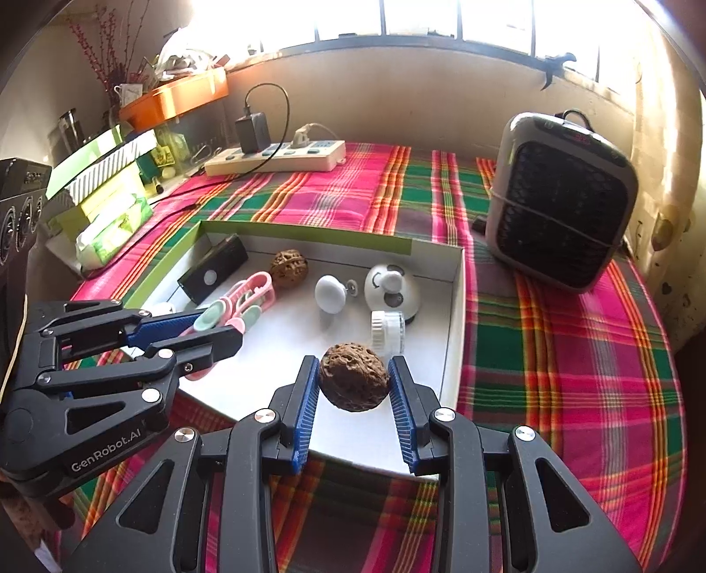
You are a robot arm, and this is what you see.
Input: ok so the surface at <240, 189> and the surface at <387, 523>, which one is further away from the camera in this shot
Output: The surface at <240, 189>
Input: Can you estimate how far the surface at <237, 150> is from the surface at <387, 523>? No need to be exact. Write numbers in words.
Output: Five hundred forty-one millimetres
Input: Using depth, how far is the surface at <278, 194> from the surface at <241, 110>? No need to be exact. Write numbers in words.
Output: Three hundred eighty-six millimetres
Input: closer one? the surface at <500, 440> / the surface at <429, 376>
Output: The surface at <500, 440>
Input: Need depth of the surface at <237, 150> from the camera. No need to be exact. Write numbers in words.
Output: Four hundred fourteen millimetres
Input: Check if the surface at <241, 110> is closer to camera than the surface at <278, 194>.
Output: No
